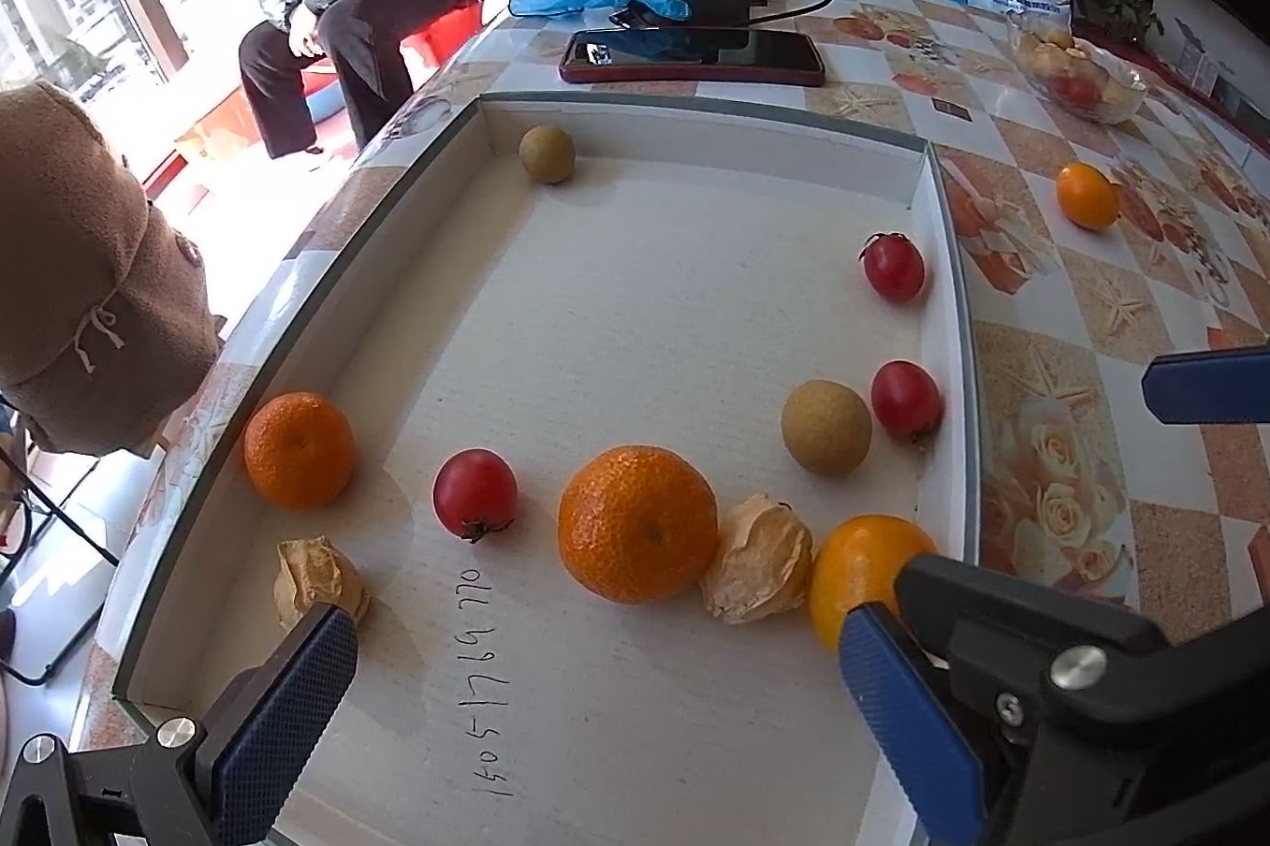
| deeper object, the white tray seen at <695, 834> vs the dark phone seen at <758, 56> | dark phone |
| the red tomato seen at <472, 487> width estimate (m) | 0.023 |
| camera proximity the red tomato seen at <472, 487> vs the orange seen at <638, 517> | orange |
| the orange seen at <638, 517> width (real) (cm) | 3.6 |
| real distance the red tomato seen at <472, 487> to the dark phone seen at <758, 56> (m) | 0.310 |
